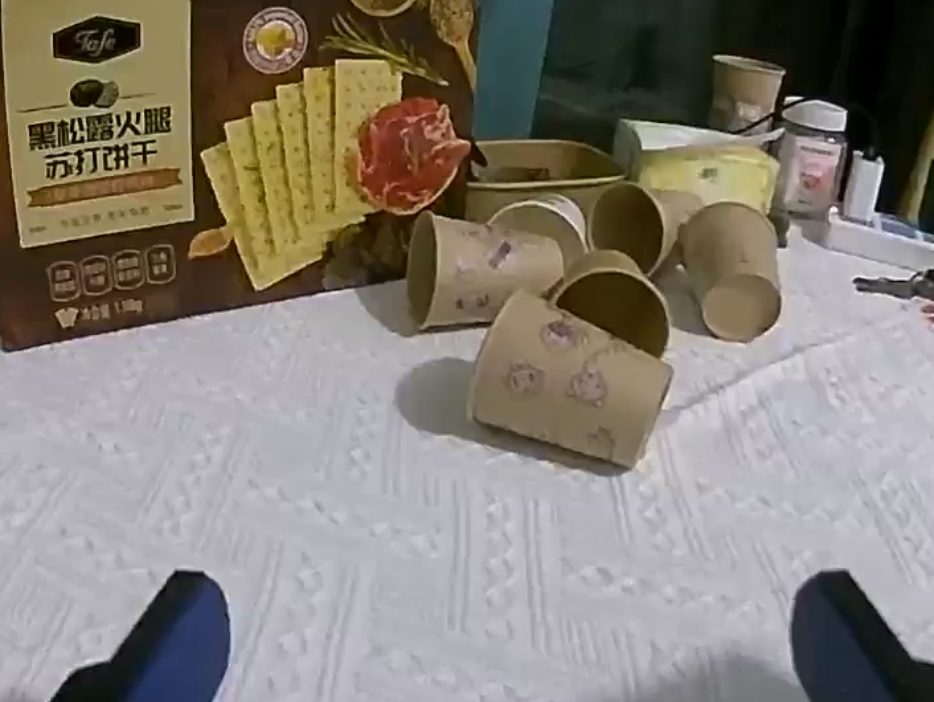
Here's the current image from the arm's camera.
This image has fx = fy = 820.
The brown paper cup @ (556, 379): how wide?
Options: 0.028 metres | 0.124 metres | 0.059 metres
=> 0.059 metres
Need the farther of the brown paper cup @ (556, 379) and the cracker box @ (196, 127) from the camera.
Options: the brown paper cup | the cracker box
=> the cracker box
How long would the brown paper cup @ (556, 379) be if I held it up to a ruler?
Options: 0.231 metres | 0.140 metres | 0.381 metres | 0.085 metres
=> 0.085 metres
